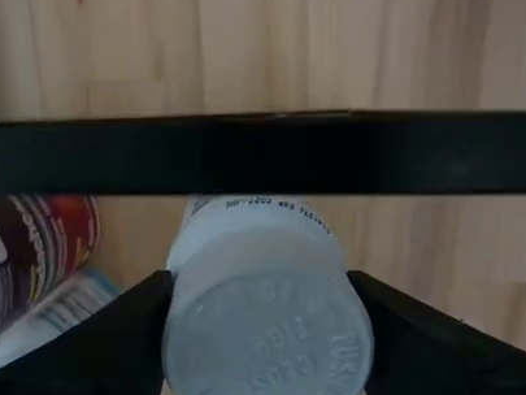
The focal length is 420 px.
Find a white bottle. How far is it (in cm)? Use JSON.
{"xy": [268, 338], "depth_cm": 8.2}
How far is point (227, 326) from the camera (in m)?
0.082
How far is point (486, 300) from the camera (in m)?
0.241
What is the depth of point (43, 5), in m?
0.230
